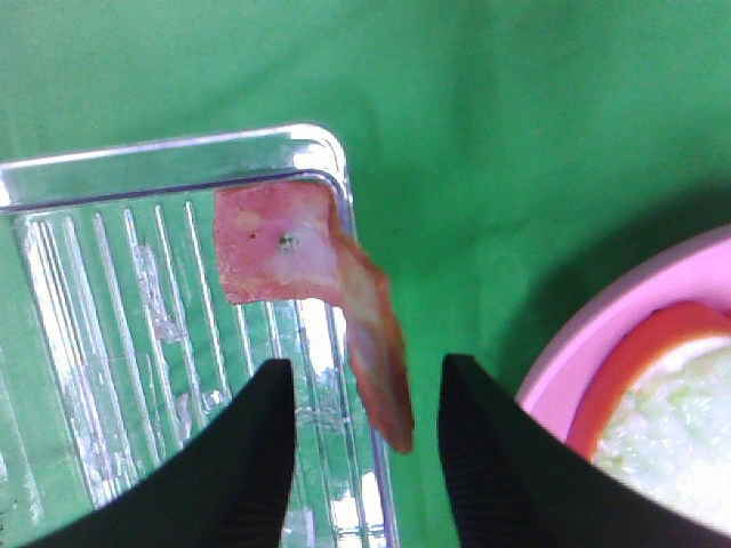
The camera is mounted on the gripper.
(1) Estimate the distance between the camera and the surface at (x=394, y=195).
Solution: 0.192 m
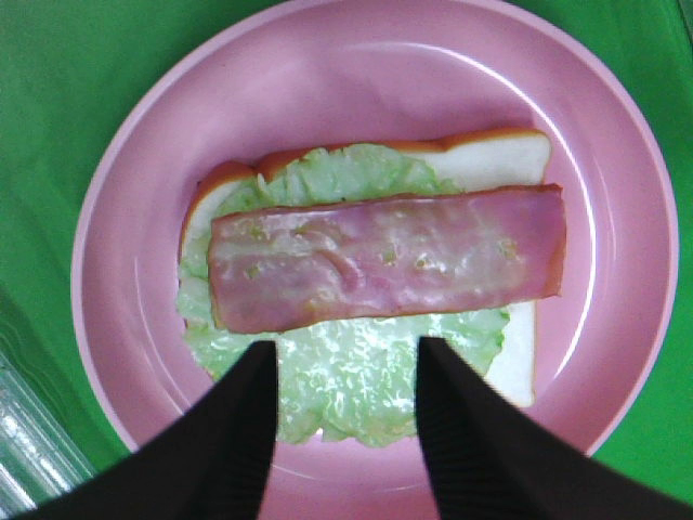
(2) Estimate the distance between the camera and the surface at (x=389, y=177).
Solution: 0.177 m
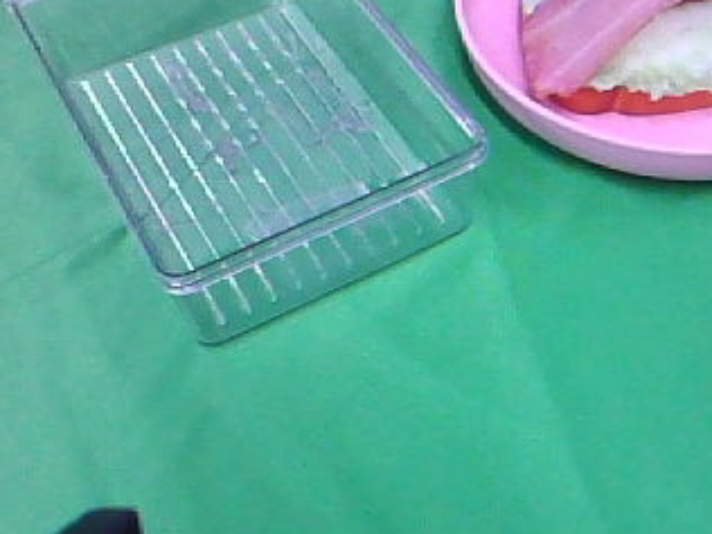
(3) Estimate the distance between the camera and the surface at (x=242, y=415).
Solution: 0.413 m
